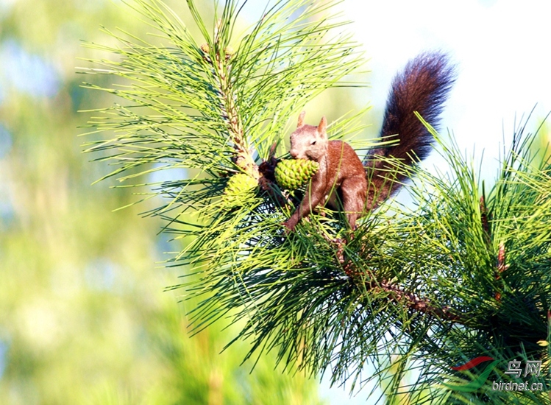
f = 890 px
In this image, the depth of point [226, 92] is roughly 941 millimeters.
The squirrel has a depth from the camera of 1112 millimeters.
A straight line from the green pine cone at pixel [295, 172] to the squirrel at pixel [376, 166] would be 247 millimeters long.
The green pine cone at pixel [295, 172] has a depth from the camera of 889 millimeters.
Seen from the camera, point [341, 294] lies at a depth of 893 millimeters.
